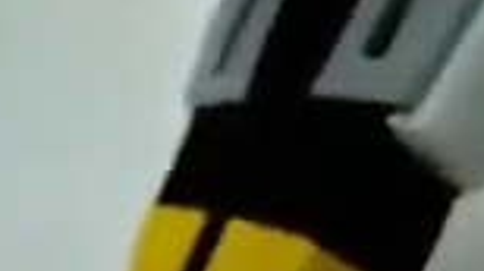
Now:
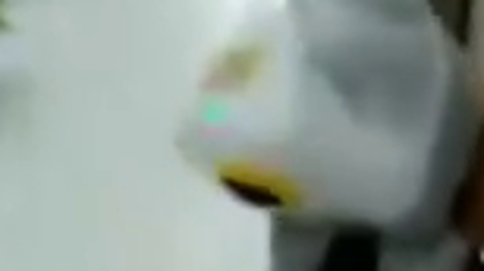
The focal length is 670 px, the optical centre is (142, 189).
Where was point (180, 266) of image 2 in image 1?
[147, 62]
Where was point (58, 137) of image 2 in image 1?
out of view
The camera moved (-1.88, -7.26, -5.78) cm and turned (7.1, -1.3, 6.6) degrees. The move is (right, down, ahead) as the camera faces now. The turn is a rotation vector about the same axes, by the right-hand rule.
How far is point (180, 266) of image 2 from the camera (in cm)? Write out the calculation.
In image 1: (147, 62)
Lens distortion: small
Corrected for the turn = (147, 62) rotated by (-7.1, 1.3, -6.6) degrees = (152, 146)
Disparity in y = 146 - 266 = -120 px
Pixels from centre = 146 - 189 = -43 px
Depth = (focal length × move down - pixels from centre × move ahead) / disparity = (670 × (-7.26) - (-43) × (-5.78)) / (-120) = (-4864.2 - 248.54) / (-120) = -5112.74 / (-120) = 42.6 cm
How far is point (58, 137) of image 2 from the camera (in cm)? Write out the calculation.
In image 1: out of view, so can't triangulate
Depth ≈ 67.6 cm
